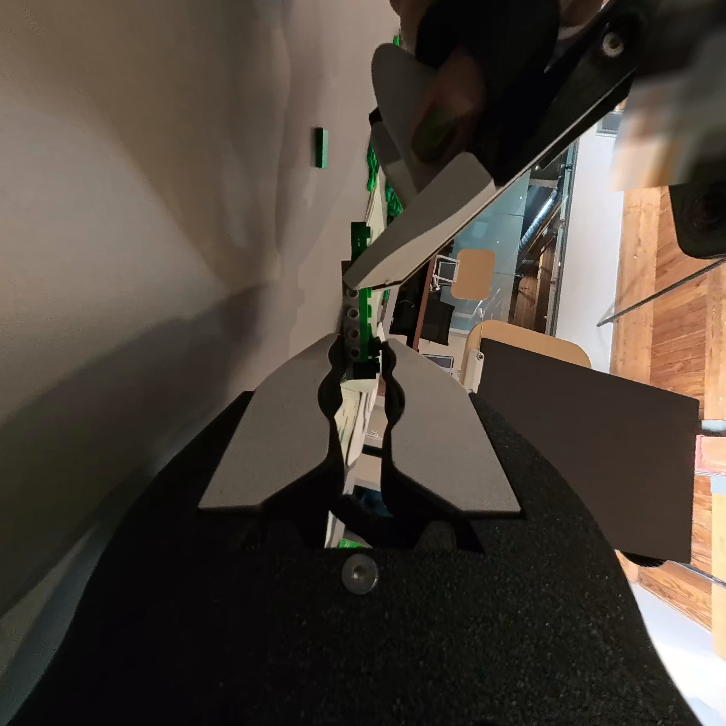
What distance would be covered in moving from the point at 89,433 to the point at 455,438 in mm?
85

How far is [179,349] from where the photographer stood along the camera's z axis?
0.088 m

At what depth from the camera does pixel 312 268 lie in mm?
175

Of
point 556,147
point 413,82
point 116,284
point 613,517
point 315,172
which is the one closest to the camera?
point 116,284

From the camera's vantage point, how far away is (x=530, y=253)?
13.963 feet

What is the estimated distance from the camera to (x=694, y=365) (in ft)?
9.930

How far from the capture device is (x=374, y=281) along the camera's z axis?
0.113 meters

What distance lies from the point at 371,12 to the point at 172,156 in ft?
0.655

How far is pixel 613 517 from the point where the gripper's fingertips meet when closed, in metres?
0.604

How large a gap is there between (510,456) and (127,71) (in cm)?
11.6

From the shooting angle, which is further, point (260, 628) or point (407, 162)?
point (407, 162)

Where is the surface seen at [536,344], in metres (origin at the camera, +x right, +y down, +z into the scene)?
(0.299, -0.032, 0.524)

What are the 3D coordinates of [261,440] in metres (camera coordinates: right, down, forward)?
(-0.026, 0.020, 0.078)

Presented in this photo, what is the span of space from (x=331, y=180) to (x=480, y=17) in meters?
0.107

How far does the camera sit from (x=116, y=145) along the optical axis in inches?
2.40

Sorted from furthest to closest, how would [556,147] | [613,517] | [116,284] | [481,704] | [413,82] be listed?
[613,517] > [556,147] > [413,82] > [116,284] > [481,704]

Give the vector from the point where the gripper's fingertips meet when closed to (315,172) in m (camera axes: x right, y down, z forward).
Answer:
(-0.024, -0.086, 0.009)

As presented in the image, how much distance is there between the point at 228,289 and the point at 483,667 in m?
0.111

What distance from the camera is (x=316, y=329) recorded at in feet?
0.659

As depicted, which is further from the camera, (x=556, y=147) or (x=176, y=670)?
(x=556, y=147)

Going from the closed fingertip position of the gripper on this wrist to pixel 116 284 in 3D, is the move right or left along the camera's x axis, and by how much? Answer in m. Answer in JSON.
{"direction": "left", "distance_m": 0.054}

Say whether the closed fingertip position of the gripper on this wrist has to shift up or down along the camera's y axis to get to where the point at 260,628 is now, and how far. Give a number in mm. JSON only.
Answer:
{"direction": "down", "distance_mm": 47}

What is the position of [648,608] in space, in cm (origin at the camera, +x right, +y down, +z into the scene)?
(248.5, 214.3, 265.3)

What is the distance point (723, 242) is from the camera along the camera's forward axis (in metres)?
0.122

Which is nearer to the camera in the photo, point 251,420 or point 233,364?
point 251,420

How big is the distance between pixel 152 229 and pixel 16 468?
5.5 cm

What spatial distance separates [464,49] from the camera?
8.4 cm
